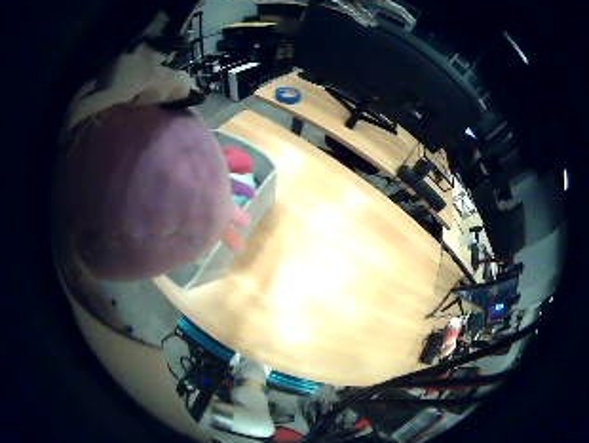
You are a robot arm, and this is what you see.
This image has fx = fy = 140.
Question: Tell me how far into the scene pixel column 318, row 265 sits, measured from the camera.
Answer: 431 millimeters

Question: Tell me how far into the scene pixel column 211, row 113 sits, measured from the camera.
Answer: 1373 millimeters

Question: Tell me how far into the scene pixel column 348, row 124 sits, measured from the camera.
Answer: 486 millimeters

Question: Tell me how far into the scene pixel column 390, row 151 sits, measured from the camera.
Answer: 513 millimeters

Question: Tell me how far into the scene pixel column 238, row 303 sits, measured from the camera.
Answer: 376 millimeters

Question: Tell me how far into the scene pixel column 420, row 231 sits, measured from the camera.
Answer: 512 millimeters

